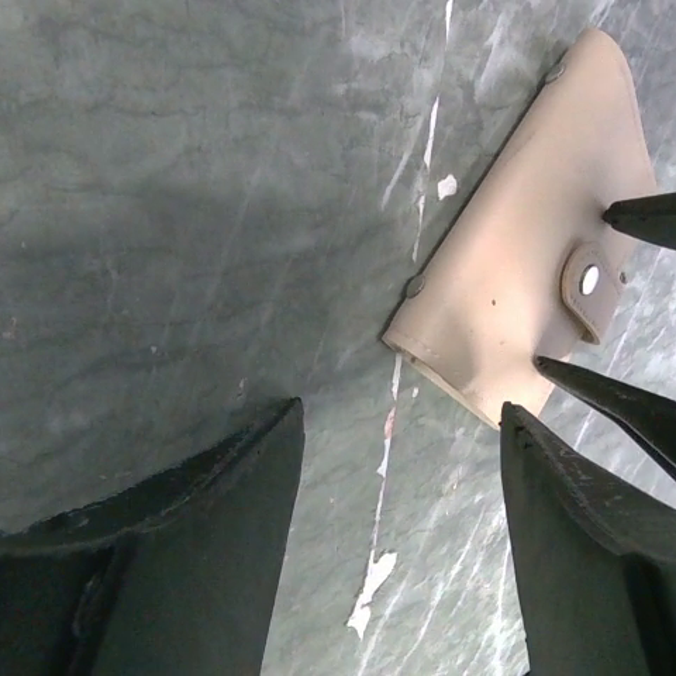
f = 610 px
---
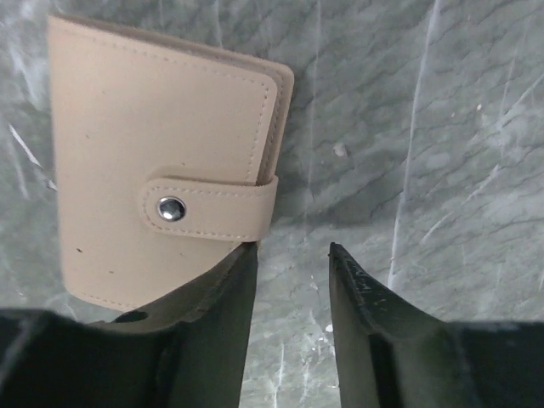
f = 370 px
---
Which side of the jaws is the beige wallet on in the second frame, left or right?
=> left
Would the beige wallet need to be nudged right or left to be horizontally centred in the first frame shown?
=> left
